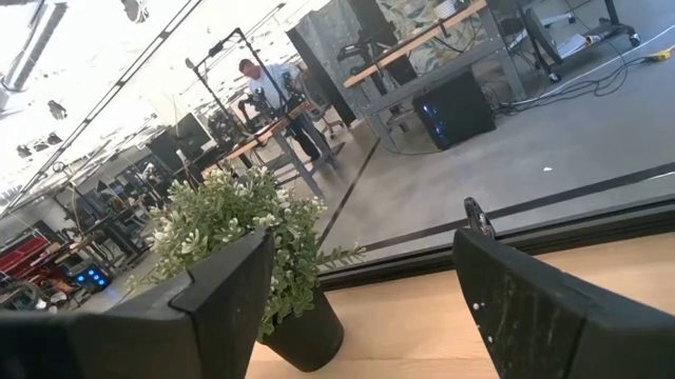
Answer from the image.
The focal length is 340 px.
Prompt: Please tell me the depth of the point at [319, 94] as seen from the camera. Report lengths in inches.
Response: approximately 123.9 inches

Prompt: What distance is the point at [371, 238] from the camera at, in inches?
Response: approximately 74.4 inches

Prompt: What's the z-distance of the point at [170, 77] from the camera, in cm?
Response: approximately 296.3 centimeters

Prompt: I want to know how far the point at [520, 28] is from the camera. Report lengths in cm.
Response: approximately 204.6 centimeters

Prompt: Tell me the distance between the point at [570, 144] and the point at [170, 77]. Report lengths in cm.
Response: approximately 299.3 centimeters

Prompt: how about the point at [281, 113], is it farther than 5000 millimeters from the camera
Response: no

